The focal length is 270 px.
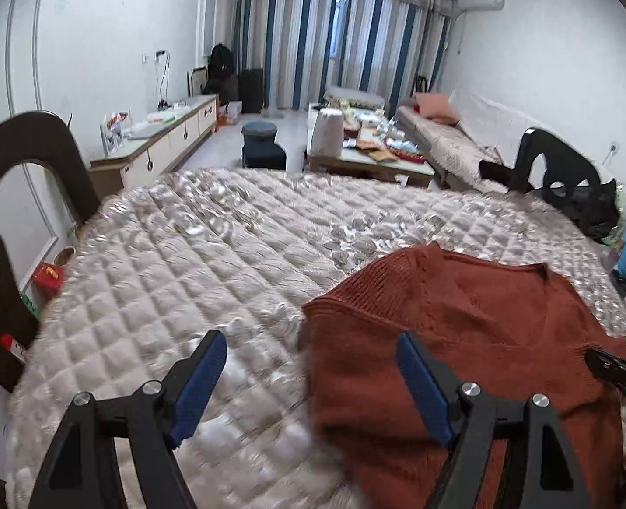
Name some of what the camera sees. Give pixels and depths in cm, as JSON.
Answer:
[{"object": "sweater", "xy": [466, 322], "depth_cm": 19.5}, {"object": "sideboard", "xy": [160, 138], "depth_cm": 142.1}]

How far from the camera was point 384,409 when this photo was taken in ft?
0.422

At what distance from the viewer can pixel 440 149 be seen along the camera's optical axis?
6.425 ft

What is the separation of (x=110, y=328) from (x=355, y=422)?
0.192m

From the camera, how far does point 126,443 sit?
0.348ft

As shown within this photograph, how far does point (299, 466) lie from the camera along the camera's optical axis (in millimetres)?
120

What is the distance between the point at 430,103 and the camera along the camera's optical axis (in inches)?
99.45

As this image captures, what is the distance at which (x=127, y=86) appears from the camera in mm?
1275

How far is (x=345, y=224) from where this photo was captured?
296 mm

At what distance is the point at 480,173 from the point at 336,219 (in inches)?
66.76

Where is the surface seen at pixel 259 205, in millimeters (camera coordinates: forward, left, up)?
(302, 61, 57)

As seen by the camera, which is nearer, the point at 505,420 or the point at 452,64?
the point at 505,420

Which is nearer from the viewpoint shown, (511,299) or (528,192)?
(511,299)

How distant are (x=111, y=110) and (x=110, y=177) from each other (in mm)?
567

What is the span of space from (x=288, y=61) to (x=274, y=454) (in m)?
4.106

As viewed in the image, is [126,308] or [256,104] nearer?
[126,308]

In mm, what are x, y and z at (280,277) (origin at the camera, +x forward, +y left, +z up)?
(226, 27, -20)

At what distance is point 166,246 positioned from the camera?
0.237 metres
